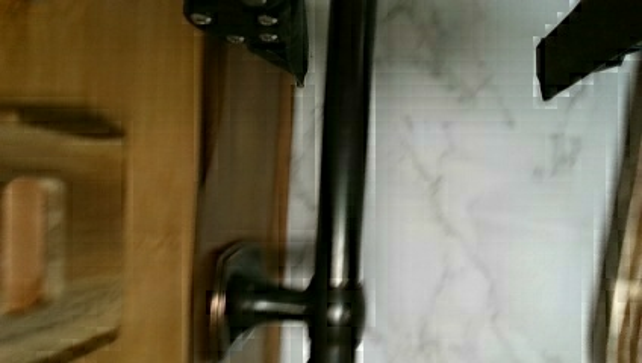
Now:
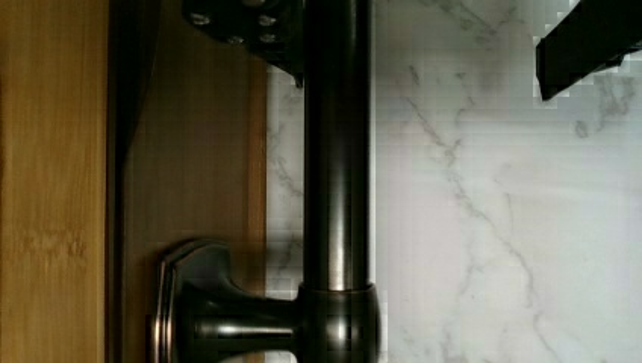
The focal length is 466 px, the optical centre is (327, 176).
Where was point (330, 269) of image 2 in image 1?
[332, 265]
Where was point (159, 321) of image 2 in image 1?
[218, 294]
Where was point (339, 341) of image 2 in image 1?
[336, 319]
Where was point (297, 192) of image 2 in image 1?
[311, 208]
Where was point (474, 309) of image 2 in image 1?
[446, 307]
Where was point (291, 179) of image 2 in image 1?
[307, 197]
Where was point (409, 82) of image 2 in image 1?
[405, 129]
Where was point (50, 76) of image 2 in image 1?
[163, 136]
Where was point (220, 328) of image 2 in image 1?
[254, 304]
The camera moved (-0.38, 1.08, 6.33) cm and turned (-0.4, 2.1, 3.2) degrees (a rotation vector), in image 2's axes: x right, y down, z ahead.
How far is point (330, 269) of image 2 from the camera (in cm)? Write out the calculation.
In image 1: (332, 265)
Lens distortion: small
Without the rotation = (332, 265) rotated by (0.4, -2.1, -3.2) degrees = (320, 262)
Parallax in x = 320 − 330 = -10 px
Pixels from centre = 320 − 327 = -7 px
Depth = (focal length × move right − pixels from centre × move ahead) / parallax = (466 × (-0.38) − (-7) × 6.33) / (-10) = (-177.08 − (-44.31)) / (-10) = -132.77 / (-10) = 13.3 cm
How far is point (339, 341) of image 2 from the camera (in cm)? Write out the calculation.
In image 1: (336, 319)
Lens distortion: small
Without the rotation = (336, 319) rotated by (0.4, -2.1, -3.2) degrees = (327, 315)
Parallax in y = 315 − 341 = -26 px
Pixels from centre = 315 − 176 = 139 px
Depth = (focal length × move down − pixels from centre × move ahead) / parallax = (466 × 1.08 − 139 × 6.33) / (-26) = (503.28 − 879.87) / (-26) = -376.59 / (-26) = 14.5 cm
